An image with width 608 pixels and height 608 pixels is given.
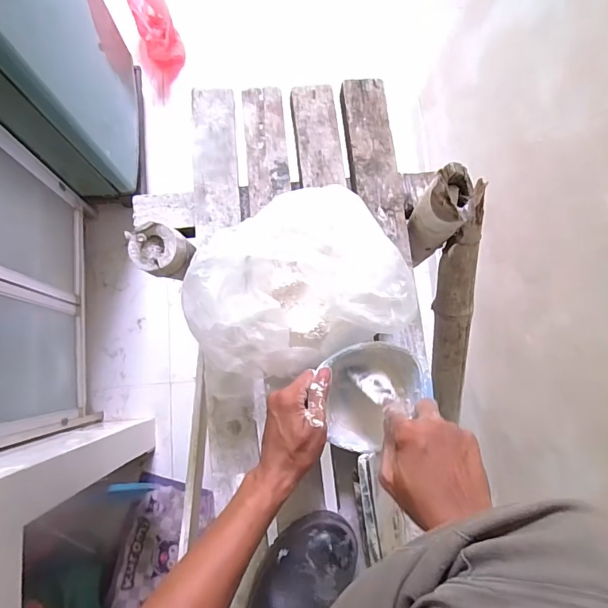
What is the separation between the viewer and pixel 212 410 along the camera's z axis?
53.6cm

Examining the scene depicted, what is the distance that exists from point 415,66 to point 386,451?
6.048 feet

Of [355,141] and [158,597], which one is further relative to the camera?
[355,141]

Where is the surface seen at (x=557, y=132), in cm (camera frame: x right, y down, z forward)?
(50.4, -34.1, 85.2)

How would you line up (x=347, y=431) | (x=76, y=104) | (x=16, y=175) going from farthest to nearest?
(x=76, y=104)
(x=16, y=175)
(x=347, y=431)

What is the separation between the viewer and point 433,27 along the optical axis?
6.264 ft

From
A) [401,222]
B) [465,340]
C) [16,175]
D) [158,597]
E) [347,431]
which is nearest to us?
[158,597]

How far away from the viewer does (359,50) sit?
6.133ft

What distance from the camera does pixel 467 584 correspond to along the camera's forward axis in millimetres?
216

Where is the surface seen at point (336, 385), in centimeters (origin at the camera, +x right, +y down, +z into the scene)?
(4.0, 10.3, 54.1)

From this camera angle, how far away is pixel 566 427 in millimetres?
905

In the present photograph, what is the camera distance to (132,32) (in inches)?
62.55

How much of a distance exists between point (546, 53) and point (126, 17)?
143.3 cm

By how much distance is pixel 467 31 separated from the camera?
1.221m

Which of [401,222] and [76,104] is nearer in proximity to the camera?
[401,222]

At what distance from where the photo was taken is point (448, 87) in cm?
140.1

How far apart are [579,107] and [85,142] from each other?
1.169 m

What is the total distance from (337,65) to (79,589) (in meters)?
2.136

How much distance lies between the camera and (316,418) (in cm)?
46.0

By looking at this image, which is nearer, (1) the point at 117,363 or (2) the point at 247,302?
(2) the point at 247,302

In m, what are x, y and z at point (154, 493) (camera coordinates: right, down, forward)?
(-0.518, 0.656, 1.486)

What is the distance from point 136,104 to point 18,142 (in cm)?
61.8

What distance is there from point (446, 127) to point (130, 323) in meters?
1.309
